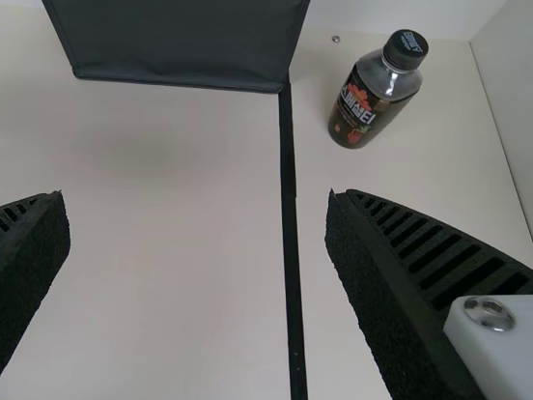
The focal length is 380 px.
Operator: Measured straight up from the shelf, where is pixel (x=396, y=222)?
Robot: It's 0.346 m up.
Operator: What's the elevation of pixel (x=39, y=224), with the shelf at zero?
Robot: Its height is 0.337 m.
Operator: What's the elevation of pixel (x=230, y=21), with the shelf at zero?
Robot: It's 0.114 m up.
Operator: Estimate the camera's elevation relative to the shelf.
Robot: The camera is at 0.432 m.
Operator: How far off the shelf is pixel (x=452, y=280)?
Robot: Its height is 0.361 m.
